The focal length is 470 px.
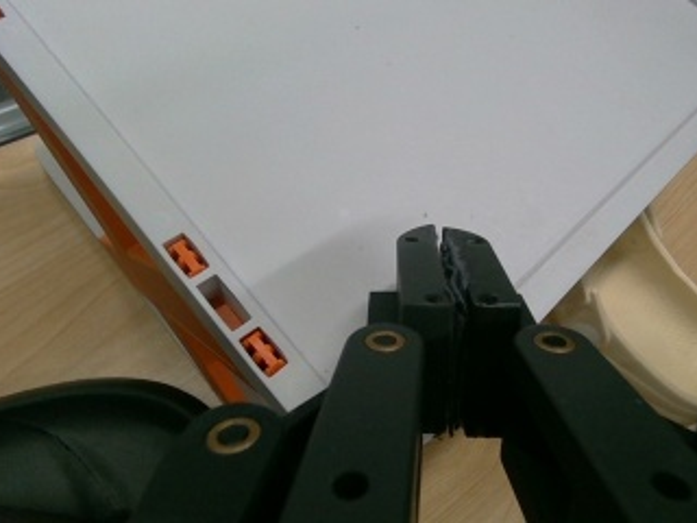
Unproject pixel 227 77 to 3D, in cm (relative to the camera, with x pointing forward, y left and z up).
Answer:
(12.7, 3.1, 4.8)

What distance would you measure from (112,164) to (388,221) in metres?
0.06

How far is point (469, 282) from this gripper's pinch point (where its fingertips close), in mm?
30

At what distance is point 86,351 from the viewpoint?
0.838ft

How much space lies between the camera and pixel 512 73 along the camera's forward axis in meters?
0.15

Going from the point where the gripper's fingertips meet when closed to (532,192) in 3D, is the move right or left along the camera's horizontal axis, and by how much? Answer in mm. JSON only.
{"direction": "right", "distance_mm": 31}

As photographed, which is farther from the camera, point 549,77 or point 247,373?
point 549,77

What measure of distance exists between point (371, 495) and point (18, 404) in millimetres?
234

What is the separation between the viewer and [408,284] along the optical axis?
0.08 metres

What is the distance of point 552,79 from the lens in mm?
149

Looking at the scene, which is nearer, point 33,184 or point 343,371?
point 343,371

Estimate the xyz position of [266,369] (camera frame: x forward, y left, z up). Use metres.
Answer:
(0.086, 0.014, -0.019)

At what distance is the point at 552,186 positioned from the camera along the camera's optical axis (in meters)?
0.13

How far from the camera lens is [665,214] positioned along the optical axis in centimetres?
36.7

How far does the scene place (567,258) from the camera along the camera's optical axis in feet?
0.40

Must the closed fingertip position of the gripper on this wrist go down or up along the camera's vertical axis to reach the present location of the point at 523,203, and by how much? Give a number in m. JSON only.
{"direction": "up", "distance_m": 0.022}

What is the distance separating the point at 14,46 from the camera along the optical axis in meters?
0.12

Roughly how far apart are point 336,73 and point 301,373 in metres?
0.09

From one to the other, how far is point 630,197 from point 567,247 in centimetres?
3.2

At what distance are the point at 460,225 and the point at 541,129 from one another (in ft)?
0.17

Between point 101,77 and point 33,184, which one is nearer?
point 101,77

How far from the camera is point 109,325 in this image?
0.26 metres

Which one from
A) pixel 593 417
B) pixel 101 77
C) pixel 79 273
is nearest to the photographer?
pixel 593 417

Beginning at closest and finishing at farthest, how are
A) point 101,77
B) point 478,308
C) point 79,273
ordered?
1. point 478,308
2. point 101,77
3. point 79,273

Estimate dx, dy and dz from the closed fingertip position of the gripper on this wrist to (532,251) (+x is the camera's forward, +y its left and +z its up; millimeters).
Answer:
(9, -28, 9)

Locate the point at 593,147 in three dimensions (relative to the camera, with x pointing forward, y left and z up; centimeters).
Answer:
(14.0, -7.6, 3.6)

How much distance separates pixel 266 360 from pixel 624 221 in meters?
0.11
